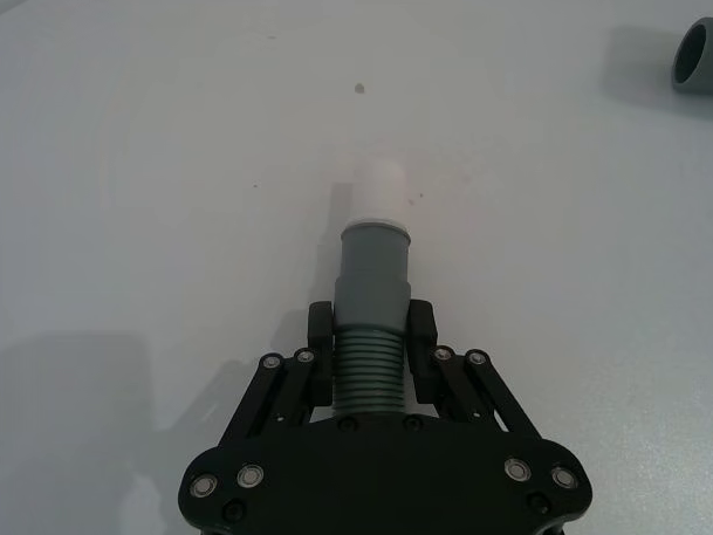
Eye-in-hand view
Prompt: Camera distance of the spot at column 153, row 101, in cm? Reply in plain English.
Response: The range from the camera to the spot at column 153, row 101 is 20.9 cm.

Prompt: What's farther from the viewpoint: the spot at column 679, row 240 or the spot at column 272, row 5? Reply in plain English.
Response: Of the spot at column 679, row 240 and the spot at column 272, row 5, the one farther from the camera is the spot at column 272, row 5.

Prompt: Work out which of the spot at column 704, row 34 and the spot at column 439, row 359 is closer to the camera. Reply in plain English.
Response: Comparing the spot at column 704, row 34 with the spot at column 439, row 359, the nearer to the camera is the spot at column 439, row 359.

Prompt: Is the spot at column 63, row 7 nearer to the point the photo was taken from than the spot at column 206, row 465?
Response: No.

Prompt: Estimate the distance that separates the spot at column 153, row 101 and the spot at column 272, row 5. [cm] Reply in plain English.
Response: The estimated distance from the spot at column 272, row 5 to the spot at column 153, row 101 is 8.1 cm.

